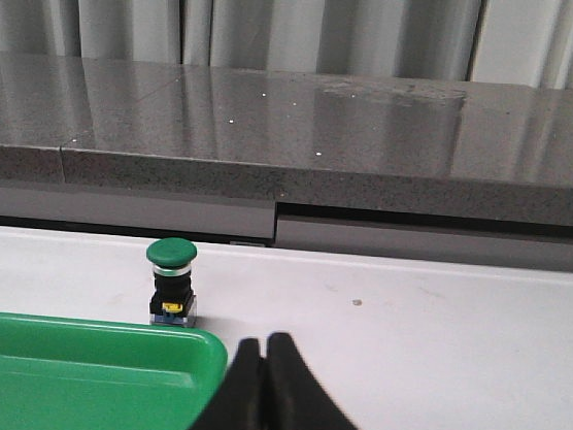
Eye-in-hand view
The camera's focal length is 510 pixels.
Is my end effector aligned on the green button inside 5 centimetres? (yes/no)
no
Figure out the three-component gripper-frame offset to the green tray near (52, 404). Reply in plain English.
Relative to the jaws and in their own frame, the green tray is 14.3 centimetres to the left, 15.3 centimetres down and 17.9 centimetres forward.
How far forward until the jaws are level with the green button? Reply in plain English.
Looking down the gripper's axis, the fingertips are behind the green button by 25.4 centimetres.
